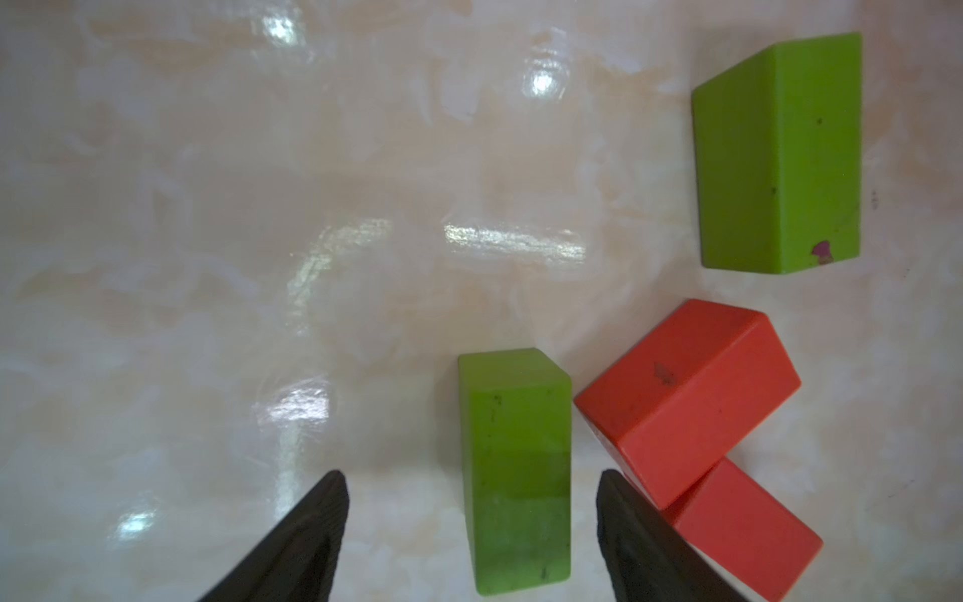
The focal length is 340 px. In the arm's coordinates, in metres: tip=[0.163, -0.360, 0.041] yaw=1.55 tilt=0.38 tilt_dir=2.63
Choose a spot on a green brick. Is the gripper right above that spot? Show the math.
Green brick: at (515, 469)
Spot straight below the gripper: (476, 485)
Error right in the image ≈ 0.010 m
Error up in the image ≈ 0.007 m
Image right, in the arm's axes = (cos(yaw), sin(yaw)) = (cos(1.55), sin(1.55)) = (0.021, 1.000)
Image up, in the arm's axes = (-sin(yaw), cos(yaw)) = (-1.000, 0.021)
Move = error right × image right + error up × image up = 0.010 × (0.021, 1.000) + 0.007 × (-1.000, 0.021) = (-0.007, 0.010) m
Goal = tip + move = (0.163, -0.360) + (-0.007, 0.010) = (0.156, -0.350) m
Length of the move = √((-0.007)² + 0.010²) = 0.012 m
Lined up (within 0.02 m)? 0.012 < 0.02, so yes
